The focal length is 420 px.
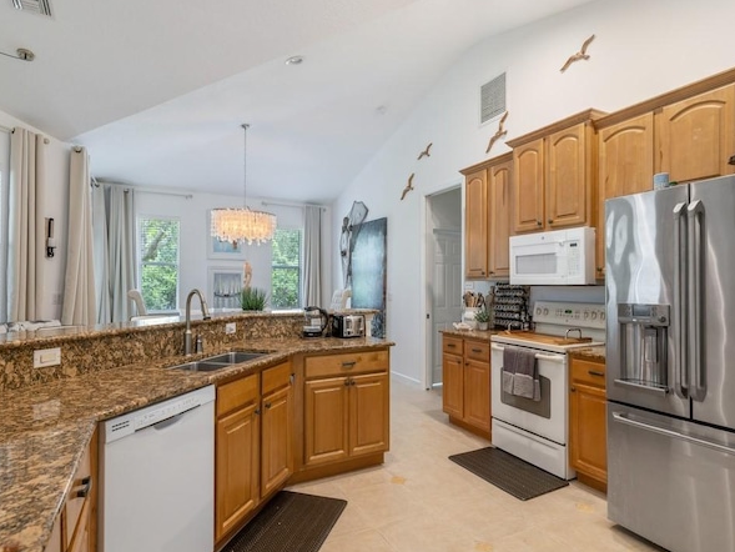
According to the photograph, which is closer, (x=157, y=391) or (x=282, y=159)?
(x=157, y=391)

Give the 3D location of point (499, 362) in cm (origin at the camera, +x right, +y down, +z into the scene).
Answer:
(106, 70, 337)

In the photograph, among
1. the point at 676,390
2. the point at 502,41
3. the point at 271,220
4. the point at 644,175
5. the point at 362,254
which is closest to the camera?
the point at 676,390

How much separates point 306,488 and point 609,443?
187 centimetres

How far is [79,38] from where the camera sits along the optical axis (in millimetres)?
2568

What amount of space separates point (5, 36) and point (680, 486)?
172 inches

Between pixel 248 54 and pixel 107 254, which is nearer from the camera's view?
pixel 248 54

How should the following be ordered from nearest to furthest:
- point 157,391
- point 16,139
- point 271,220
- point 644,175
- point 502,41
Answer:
point 157,391 < point 644,175 < point 16,139 < point 502,41 < point 271,220

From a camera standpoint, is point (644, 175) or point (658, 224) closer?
point (658, 224)

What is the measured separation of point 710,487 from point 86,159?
5428 mm

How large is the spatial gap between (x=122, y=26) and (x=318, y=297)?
5.63 metres

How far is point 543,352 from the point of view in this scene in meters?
3.00

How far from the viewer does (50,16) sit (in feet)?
7.80

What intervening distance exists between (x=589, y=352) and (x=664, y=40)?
223 centimetres

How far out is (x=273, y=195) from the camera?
24.4 feet

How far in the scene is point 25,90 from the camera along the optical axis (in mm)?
3142

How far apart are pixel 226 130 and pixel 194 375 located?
4.04 metres

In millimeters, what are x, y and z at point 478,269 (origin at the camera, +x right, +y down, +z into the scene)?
(1076, -65, 4078)

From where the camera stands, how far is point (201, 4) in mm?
2377

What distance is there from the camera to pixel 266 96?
4.56 meters

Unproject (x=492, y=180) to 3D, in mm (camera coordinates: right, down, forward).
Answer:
(1174, -895, 3974)

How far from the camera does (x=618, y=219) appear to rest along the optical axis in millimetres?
2314

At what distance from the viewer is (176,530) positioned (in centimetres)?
169
